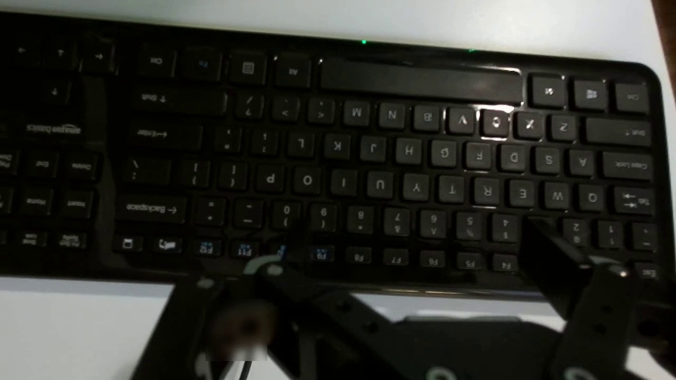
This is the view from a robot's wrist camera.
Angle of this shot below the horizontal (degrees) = 85
